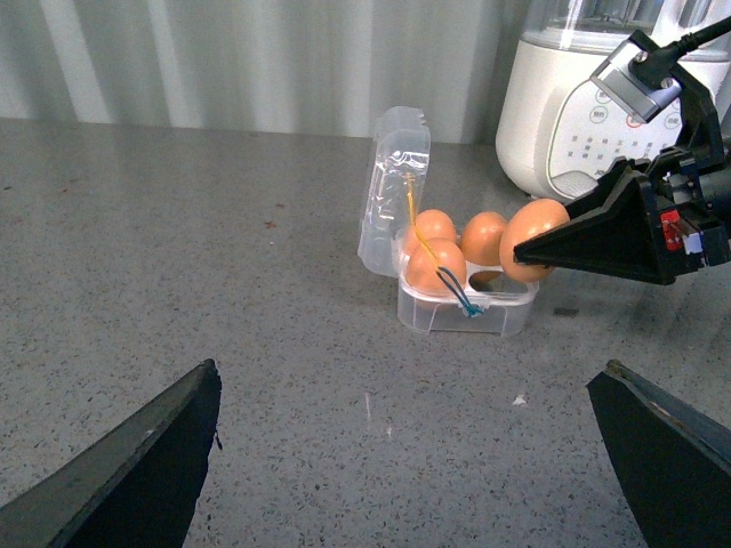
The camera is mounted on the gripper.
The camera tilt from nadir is 58 degrees.
